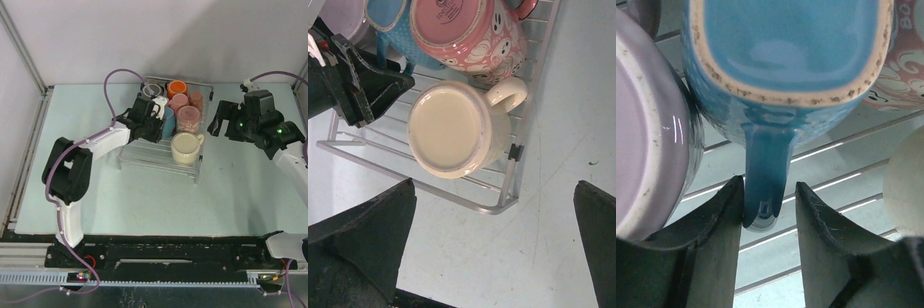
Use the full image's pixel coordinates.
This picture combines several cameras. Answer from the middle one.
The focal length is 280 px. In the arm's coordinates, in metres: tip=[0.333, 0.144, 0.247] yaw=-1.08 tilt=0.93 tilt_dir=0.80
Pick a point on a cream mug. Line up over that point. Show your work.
Cream mug: pixel (457, 128)
Where the gripper would land: (562, 163)
Offset right in the image: about -0.085 m
Offset up in the image: about 0.040 m
Image right, in the arm's axes = (cos(yaw), sin(yaw)) = (cos(-1.08), sin(-1.08)) = (0.471, -0.882)
Image up, in the arm's axes = (-sin(yaw), cos(yaw)) = (0.882, 0.471)
Move = offset right * image right + offset up * image up = -0.085 * (0.471, -0.882) + 0.040 * (0.882, 0.471) = (-0.005, 0.094) m
Goal = tip + move = (0.333, 0.144) + (-0.005, 0.094) = (0.328, 0.238) m
Distance to move = sqrt((-0.005)^2 + 0.094^2) = 0.094 m
Lined up before moving (within 0.02 m)? 0.094 >= 0.02, so no
